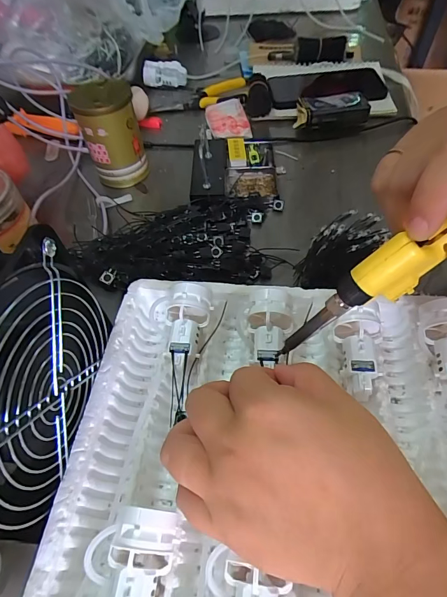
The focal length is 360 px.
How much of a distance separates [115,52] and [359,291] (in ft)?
1.692

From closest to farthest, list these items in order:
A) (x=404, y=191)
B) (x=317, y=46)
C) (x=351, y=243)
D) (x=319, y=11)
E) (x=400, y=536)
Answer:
(x=400, y=536) → (x=404, y=191) → (x=351, y=243) → (x=317, y=46) → (x=319, y=11)

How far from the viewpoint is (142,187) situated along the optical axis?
45.1 centimetres

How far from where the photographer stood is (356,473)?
0.508ft

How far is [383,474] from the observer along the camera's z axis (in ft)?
0.505

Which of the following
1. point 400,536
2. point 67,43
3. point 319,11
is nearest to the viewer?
point 400,536

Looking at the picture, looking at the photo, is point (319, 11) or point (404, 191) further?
point (319, 11)

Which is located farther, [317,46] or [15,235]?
[317,46]

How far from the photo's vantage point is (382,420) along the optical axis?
9.73 inches

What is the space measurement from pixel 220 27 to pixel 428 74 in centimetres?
43.8

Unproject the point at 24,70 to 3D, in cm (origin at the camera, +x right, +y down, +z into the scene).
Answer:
(-26.2, -30.0, 47.5)

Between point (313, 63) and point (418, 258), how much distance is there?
1.737 feet

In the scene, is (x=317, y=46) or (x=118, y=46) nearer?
(x=118, y=46)

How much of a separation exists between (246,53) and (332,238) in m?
0.447

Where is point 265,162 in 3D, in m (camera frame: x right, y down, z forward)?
(0.054, -0.173, 0.457)

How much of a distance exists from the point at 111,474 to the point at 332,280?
0.243m

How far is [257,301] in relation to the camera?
27.4cm

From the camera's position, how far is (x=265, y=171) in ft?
1.443

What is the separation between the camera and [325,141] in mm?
493

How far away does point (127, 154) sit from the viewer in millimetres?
425

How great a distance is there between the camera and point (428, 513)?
0.145 metres

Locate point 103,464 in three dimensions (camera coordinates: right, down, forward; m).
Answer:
(-0.084, 0.116, 0.253)

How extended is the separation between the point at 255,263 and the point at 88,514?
246 millimetres
